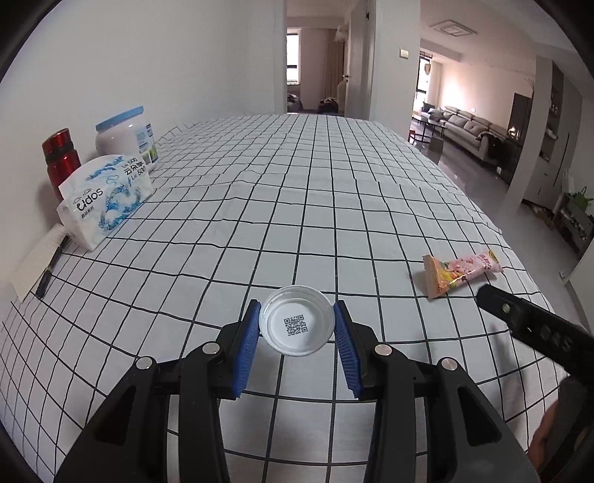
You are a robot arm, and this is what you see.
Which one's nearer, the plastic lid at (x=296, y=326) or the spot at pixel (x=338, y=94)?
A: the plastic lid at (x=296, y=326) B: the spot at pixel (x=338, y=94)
A
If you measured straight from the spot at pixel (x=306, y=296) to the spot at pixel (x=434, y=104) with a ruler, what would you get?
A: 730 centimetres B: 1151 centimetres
A
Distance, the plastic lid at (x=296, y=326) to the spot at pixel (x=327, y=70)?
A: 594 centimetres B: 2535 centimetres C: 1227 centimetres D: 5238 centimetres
A
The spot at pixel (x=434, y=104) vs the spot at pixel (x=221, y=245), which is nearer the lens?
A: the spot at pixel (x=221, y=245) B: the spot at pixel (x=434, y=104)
A
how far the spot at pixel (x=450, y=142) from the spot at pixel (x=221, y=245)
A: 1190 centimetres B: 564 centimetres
B
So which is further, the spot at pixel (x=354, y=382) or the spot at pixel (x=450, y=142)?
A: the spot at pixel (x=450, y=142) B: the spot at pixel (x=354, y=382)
A
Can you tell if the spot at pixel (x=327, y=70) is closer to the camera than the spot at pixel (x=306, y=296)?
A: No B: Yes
A
